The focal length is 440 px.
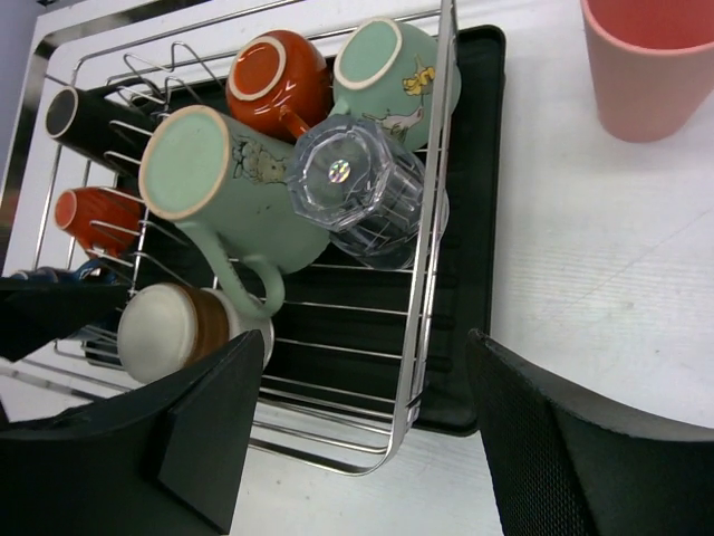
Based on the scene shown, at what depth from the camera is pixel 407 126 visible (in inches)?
11.43

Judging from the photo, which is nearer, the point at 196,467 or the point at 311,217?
the point at 196,467

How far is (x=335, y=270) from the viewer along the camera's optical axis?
35.5 cm

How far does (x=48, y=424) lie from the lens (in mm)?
68

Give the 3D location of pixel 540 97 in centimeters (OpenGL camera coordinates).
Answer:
(13.6, 13.8, -34.0)

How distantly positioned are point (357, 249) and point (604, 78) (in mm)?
173

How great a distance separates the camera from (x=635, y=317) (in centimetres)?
29.1

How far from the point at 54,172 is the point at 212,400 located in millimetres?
443

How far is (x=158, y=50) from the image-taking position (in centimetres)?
55.1

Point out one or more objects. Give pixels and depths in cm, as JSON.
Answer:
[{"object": "pink tumbler", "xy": [653, 67], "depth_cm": 21.6}]

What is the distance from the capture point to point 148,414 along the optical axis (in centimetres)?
7.3

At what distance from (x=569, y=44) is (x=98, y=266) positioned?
0.440 m

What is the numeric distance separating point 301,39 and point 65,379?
0.496 m

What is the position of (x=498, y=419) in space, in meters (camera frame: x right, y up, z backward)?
(0.033, -0.036, -0.108)

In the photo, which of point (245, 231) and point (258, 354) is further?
point (245, 231)

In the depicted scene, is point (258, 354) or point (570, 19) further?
point (570, 19)

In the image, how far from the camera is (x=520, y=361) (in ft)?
0.341

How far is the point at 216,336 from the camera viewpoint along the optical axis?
281mm
